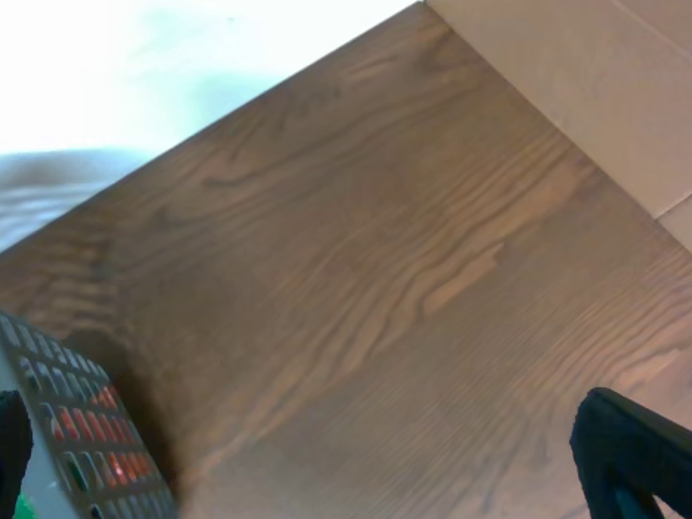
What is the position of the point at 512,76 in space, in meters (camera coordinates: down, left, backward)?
(-0.232, -0.209, -0.621)

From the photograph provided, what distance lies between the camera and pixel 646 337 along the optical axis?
51.9 cm

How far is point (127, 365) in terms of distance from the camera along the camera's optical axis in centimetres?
50.9

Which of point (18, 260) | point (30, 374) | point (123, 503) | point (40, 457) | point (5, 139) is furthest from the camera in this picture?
point (18, 260)

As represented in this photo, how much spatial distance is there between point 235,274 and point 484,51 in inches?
16.99

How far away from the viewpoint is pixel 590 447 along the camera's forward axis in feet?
0.300

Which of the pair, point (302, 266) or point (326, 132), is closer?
point (302, 266)

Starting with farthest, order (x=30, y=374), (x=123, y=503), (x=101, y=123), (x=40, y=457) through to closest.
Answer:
(x=101, y=123), (x=123, y=503), (x=30, y=374), (x=40, y=457)

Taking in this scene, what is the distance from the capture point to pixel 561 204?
22.43 inches

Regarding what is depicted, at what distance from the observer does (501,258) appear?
1.798ft

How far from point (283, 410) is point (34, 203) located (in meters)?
0.370

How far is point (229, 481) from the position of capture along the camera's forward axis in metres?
0.472

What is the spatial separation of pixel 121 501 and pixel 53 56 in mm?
374

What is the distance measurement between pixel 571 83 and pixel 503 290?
24.9 cm

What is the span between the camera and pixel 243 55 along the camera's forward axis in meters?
0.550

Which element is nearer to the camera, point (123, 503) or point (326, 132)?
point (123, 503)

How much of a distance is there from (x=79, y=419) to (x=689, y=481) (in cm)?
36.9

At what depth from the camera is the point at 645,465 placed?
0.077 m

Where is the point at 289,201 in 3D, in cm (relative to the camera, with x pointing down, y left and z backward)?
(-6.9, 6.9, -57.3)

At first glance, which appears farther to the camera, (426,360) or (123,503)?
(426,360)

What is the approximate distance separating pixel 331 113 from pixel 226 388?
1.181 ft

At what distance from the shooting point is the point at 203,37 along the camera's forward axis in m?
0.494

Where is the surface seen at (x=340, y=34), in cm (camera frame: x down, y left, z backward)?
(-29.7, 0.8, -63.2)
